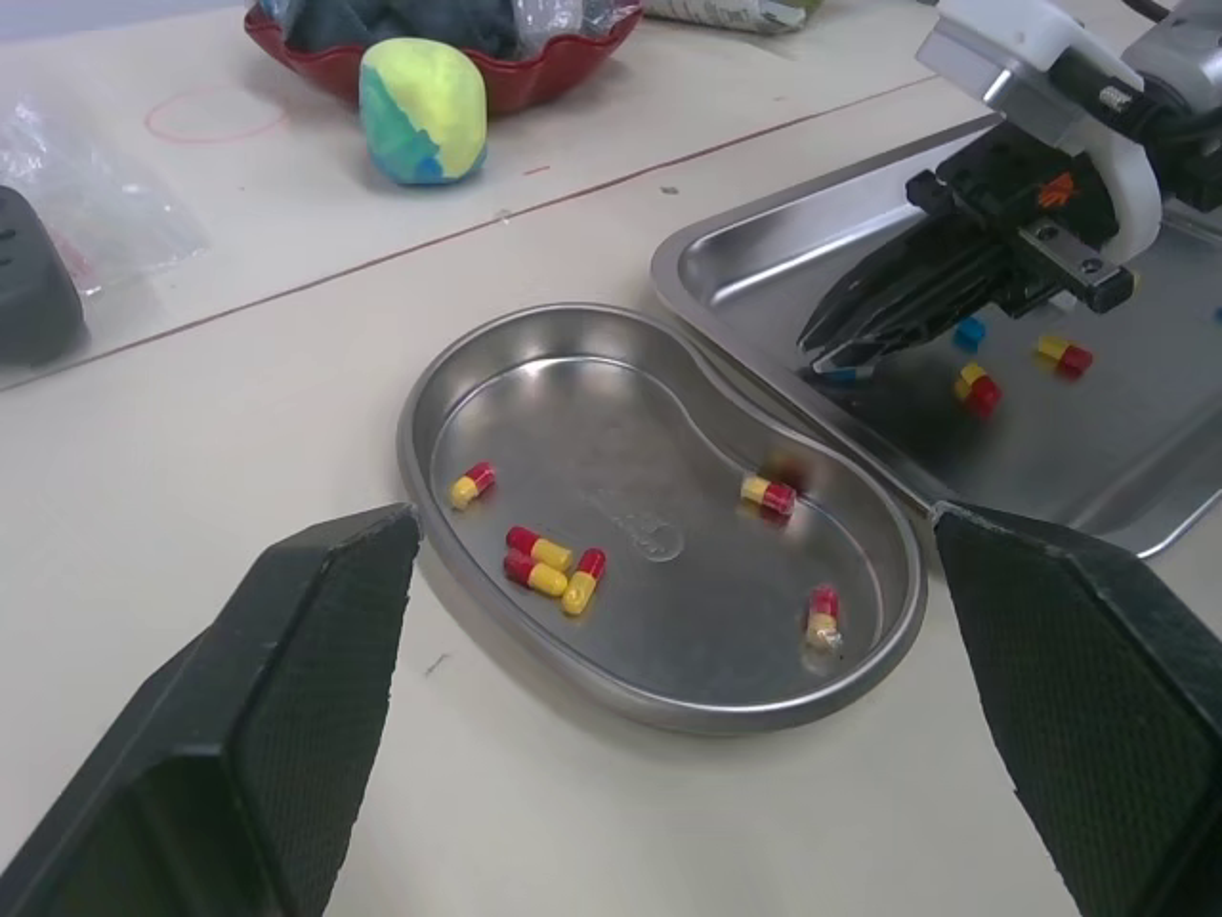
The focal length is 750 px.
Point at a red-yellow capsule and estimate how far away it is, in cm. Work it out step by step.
Location: (592, 564)
Edge pixels: (567, 614), (599, 550)
Apparent size = √((599 - 567)² + (614 - 550)²) = 72 px
Physical size ≈ 2.1 cm
Depth = focal length × physical size / apparent size = 750 × 2.1 / 72 = 21.9 cm
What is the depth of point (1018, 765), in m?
0.080
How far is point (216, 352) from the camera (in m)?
0.295
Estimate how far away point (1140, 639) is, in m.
0.063
